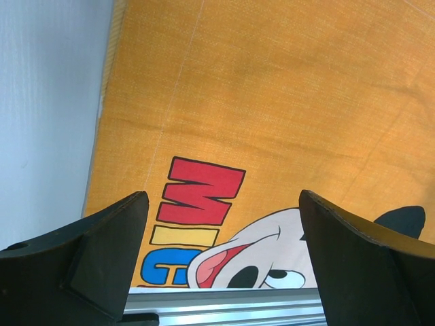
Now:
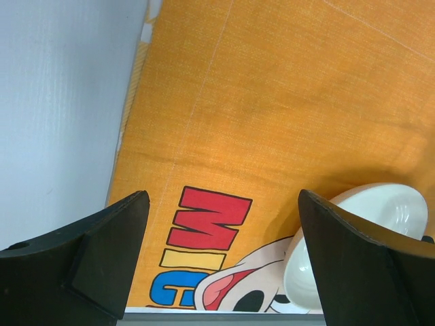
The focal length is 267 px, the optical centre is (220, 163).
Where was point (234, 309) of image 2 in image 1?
[229, 286]
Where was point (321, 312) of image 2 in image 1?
[314, 286]
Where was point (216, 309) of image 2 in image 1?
[210, 286]
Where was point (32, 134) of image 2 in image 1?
out of view
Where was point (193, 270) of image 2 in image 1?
[185, 247]
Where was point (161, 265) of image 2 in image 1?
[151, 242]
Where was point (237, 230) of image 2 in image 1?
[230, 204]
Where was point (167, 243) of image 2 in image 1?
[157, 219]
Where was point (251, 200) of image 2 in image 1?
[244, 171]
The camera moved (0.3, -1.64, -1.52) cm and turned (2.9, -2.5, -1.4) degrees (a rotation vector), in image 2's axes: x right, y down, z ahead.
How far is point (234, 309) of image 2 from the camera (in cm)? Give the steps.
Match in image 1: (229, 286)
Lens distortion: small
Without the rotation = (229, 286) rotated by (-2.9, 2.5, 1.4) degrees = (238, 303)
Parallax in y = 303 - 309 = -6 px, too small to triangulate
Depth by eye ~ 36.1 cm
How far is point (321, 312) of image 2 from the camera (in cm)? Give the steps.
Match in image 1: (314, 286)
Lens distortion: small
Without the rotation = (314, 286) rotated by (-2.9, 2.5, 1.4) degrees = (327, 308)
Parallax in x = 327 - 321 = 6 px, too small to triangulate
Depth by eye ~ 41.2 cm
